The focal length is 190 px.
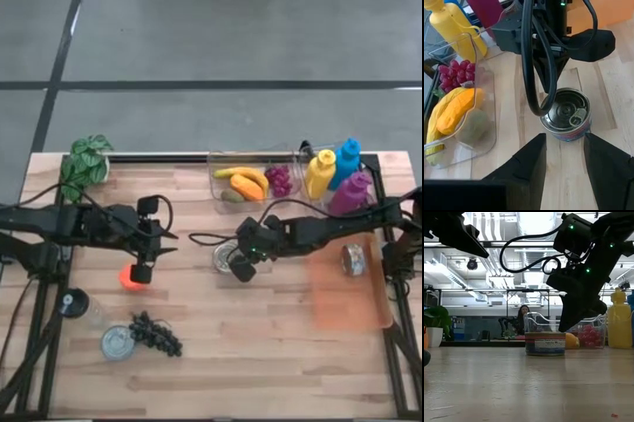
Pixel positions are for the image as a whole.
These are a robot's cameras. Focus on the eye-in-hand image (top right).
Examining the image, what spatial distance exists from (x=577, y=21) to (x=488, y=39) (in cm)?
26.9

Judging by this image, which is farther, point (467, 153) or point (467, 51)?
point (467, 51)

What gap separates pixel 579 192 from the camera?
270 mm

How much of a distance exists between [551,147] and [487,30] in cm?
39.2

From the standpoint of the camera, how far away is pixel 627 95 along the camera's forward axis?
318 mm

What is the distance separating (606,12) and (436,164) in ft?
1.555

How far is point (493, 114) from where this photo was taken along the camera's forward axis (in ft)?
1.360

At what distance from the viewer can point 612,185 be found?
68mm

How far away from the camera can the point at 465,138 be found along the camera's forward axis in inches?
14.10

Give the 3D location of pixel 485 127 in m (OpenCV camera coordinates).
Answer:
(-0.084, 0.045, 0.381)

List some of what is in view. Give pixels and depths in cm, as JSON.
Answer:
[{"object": "can", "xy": [566, 114], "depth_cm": 29.1}]

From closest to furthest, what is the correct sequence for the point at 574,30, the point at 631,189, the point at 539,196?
the point at 631,189 → the point at 539,196 → the point at 574,30

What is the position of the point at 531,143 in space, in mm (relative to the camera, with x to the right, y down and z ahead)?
(1, 18, 88)

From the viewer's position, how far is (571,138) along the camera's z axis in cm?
30.4

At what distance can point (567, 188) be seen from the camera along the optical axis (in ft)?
0.913

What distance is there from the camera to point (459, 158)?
15.11 inches

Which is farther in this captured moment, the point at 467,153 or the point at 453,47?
the point at 453,47

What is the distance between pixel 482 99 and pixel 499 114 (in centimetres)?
5.2
